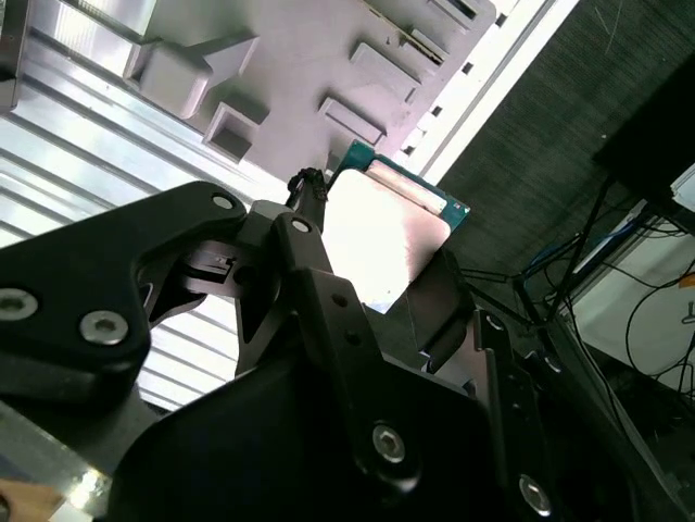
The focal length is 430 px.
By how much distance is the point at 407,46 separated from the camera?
30.6 cm

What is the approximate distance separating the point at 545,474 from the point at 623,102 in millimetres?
1345

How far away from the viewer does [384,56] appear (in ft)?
1.074

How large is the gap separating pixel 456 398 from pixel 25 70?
434 millimetres

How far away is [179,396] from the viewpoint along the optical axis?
55.7 cm

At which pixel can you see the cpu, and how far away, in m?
(382, 228), 0.146 m

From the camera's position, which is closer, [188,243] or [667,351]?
[188,243]

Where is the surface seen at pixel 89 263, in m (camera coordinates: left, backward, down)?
(0.043, -0.072, 0.001)

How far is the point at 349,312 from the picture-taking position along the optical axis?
0.086m

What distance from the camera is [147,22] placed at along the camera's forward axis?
0.332m

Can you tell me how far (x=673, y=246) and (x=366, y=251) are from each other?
1.402 metres

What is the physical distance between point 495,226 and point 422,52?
111.3 cm

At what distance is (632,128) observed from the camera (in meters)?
1.135

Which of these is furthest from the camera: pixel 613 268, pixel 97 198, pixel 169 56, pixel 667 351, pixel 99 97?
pixel 667 351

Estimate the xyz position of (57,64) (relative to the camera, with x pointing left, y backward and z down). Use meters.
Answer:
(0.239, -0.351, -0.159)

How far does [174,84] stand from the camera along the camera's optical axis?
0.215m

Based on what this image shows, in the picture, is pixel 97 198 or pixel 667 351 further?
pixel 667 351

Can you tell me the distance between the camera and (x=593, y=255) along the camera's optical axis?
43.73 inches
